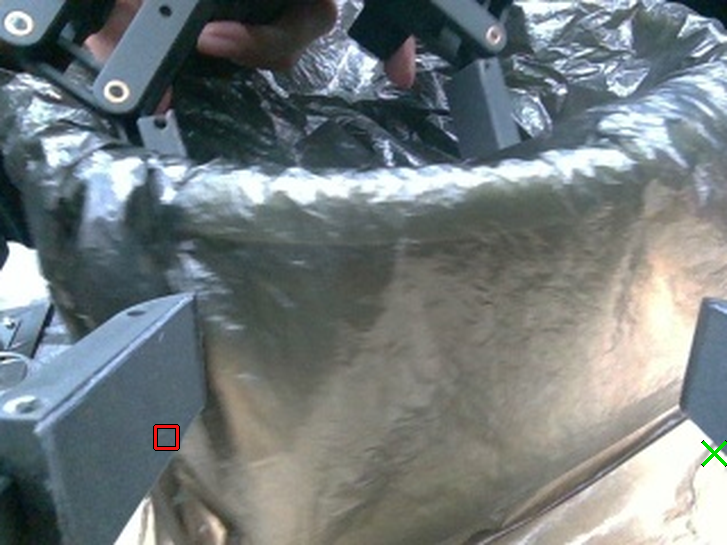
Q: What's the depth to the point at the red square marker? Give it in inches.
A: 3.2 inches
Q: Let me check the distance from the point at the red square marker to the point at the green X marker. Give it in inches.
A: 11.2 inches
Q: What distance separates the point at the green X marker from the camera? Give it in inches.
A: 9.8 inches
